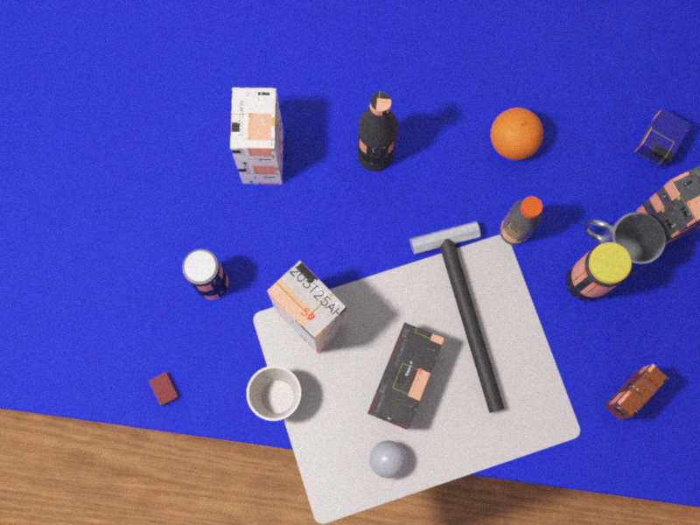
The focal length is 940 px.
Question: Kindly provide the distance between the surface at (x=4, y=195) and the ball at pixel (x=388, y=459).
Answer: approximately 0.75 m

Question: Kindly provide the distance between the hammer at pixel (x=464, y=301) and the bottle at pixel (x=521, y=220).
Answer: approximately 0.16 m

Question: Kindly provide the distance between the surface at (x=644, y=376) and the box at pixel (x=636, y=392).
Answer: approximately 0.03 m

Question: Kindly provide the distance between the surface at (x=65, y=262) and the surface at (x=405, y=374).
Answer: approximately 0.58 m

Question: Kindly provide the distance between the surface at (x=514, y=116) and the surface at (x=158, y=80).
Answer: approximately 0.59 m

